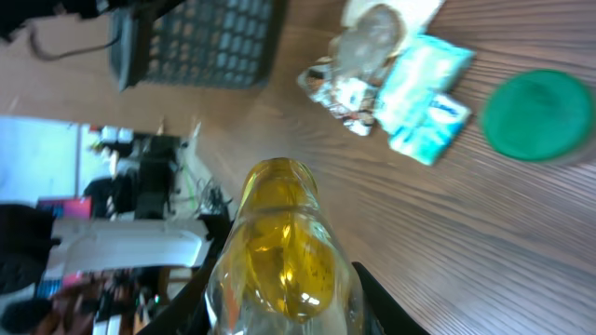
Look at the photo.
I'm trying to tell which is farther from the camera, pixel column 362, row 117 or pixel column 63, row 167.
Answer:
pixel column 63, row 167
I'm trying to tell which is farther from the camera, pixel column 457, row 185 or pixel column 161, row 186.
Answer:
pixel column 161, row 186
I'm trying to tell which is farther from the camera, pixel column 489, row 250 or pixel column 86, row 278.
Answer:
pixel column 86, row 278
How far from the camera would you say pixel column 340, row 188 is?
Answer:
475 millimetres
